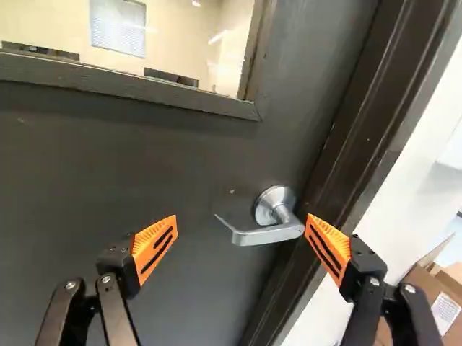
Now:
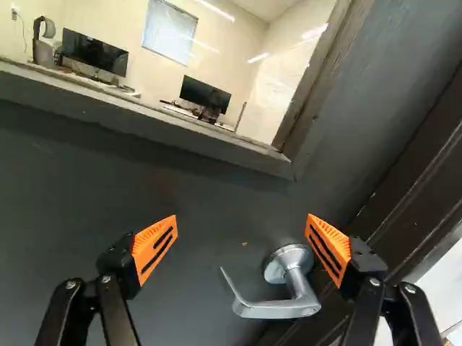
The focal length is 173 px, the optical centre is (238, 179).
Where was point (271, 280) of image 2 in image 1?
[262, 222]
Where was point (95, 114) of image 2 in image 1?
[69, 78]
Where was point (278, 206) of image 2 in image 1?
[253, 150]
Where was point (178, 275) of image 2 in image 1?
[180, 230]
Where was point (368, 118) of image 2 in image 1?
[313, 53]
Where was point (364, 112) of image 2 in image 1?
[309, 48]
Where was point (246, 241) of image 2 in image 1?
[232, 188]
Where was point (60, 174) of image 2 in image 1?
[49, 145]
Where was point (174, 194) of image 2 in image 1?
[158, 150]
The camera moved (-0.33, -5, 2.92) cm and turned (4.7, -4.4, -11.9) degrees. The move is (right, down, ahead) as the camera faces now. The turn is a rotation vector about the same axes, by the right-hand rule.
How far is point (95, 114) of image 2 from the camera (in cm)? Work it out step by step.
In image 1: (69, 78)
Lens distortion: too large to triangulate
Depth ~ 12.8 cm
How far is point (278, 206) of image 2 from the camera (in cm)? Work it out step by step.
In image 1: (253, 150)
Lens distortion: small
Without the rotation = (253, 150) rotated by (-4.7, 4.4, 11.9) degrees = (270, 169)
Disparity in y = 169 - 206 = -37 px
Pixels from centre = 169 - 179 = -10 px
Depth = (focal length * move down - pixels from centre * move ahead) / disparity = (173 * (-5) - (-10) * 2.92) / (-37) = (-865 - (-29.2)) / (-37) = -835.8 / (-37) = 22.6 cm
